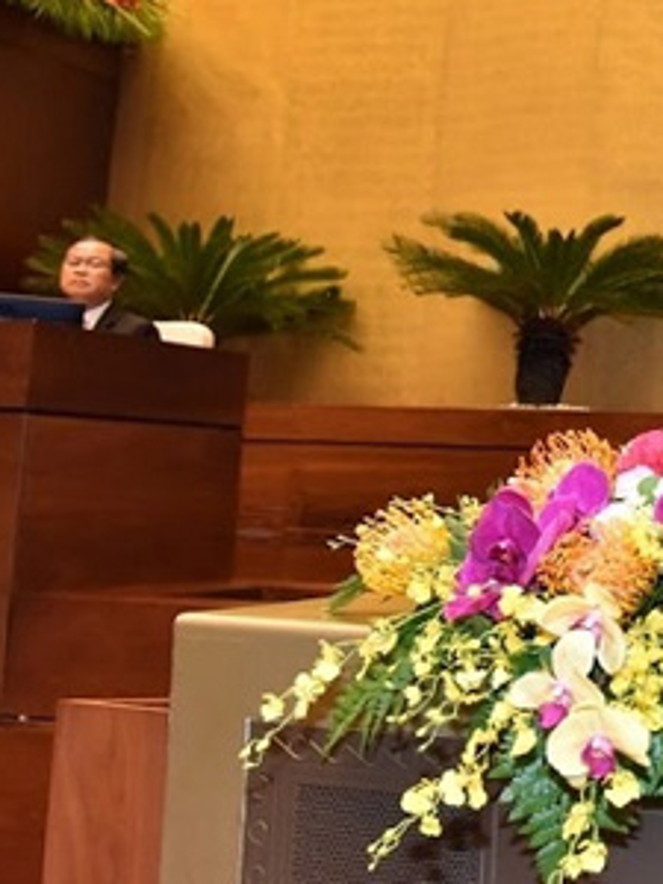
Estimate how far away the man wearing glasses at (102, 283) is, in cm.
538.3
